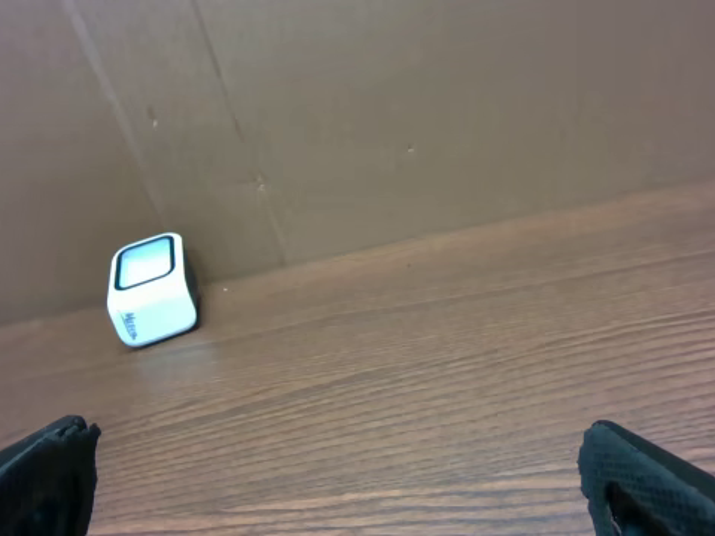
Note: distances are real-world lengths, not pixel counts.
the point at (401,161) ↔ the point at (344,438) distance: 35 cm.
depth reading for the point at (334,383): 41 cm.
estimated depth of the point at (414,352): 42 cm.
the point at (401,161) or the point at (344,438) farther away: The point at (401,161).
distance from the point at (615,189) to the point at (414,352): 36 cm.
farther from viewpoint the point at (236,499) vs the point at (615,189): The point at (615,189).
